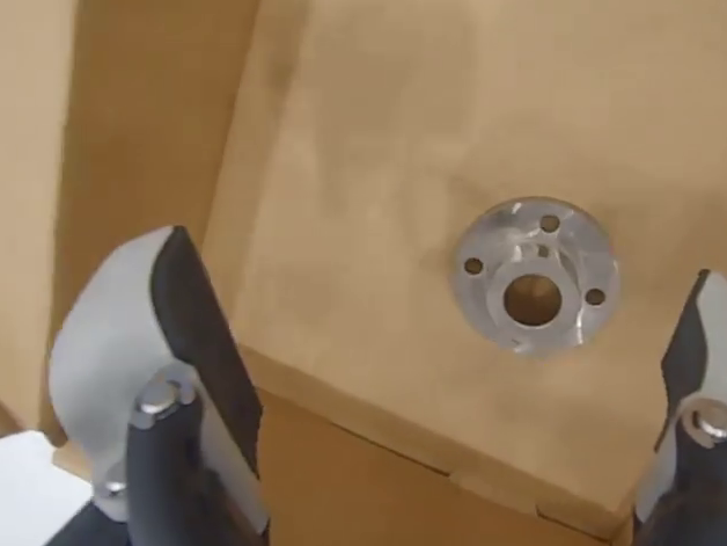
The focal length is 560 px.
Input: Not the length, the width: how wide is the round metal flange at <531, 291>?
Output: I'd estimate 5.5 cm.
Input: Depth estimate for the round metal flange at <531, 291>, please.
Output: The depth is 19.6 cm.
